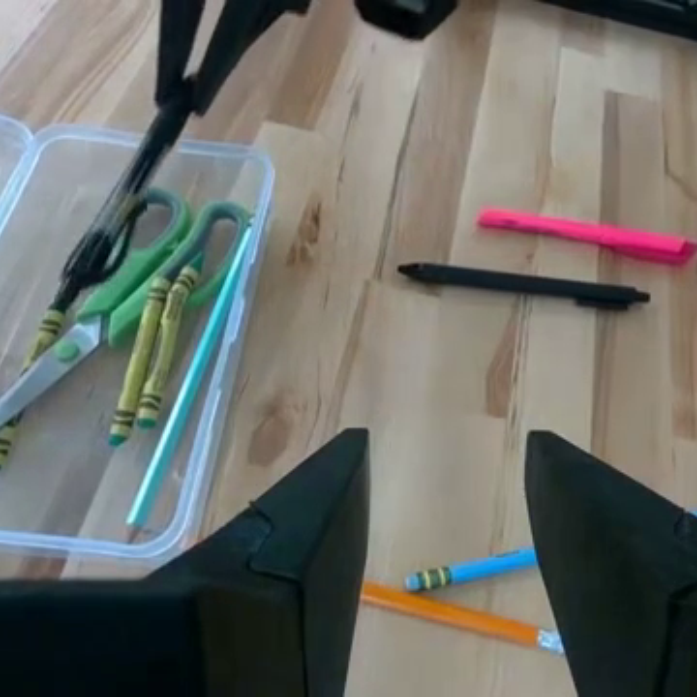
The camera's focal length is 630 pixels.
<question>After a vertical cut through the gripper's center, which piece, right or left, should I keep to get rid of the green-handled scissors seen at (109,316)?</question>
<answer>right</answer>
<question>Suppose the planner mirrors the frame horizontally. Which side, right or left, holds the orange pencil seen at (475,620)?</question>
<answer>left</answer>
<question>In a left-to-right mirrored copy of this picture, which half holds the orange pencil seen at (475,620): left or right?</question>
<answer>left</answer>
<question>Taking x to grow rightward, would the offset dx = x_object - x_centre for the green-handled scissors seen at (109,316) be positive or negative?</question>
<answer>negative</answer>
